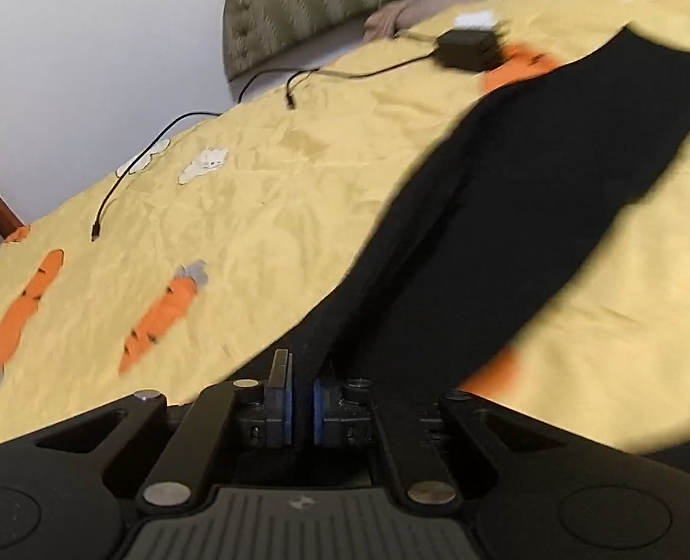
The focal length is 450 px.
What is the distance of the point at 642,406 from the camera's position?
0.145 m

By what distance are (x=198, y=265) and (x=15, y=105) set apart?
86.9 cm

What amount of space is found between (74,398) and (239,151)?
29.2cm

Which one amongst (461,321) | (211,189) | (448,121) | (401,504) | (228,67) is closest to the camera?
(401,504)

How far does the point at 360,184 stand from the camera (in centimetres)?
31.5

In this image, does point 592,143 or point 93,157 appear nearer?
point 592,143

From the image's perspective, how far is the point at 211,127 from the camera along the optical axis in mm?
549

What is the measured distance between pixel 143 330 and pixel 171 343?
3.8cm

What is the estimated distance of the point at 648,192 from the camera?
0.681ft

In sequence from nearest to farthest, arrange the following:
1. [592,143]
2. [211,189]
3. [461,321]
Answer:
[461,321], [592,143], [211,189]

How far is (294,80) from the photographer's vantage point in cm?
55.8

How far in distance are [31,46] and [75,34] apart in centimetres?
11.5

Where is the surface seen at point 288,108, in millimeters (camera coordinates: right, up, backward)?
(-62, 193, -481)

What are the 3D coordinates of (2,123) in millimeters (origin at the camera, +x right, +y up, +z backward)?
(-805, 368, -794)

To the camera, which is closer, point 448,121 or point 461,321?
point 461,321

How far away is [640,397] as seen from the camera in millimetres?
148

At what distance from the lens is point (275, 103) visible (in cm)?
51.2

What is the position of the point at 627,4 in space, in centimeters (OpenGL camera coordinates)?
(33.1, 30.4, -36.7)

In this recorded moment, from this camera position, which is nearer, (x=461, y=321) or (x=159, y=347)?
(x=461, y=321)

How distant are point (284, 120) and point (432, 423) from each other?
0.427m

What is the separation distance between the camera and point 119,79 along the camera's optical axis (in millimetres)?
809

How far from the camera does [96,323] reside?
0.333 metres

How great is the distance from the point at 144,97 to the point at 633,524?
1021 millimetres
